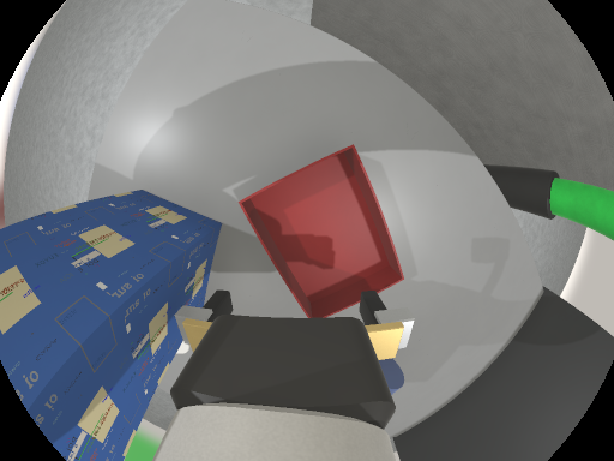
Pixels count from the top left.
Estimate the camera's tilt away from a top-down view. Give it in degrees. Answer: 16°.
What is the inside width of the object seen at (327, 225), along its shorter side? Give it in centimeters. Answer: 9 cm.
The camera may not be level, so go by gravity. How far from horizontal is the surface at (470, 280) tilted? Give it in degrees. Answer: 0°.
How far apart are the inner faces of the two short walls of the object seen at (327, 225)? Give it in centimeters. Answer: 12 cm.
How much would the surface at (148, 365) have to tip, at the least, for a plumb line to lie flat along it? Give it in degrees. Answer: 0°.
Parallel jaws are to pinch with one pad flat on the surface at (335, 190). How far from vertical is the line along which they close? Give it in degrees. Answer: 0°.
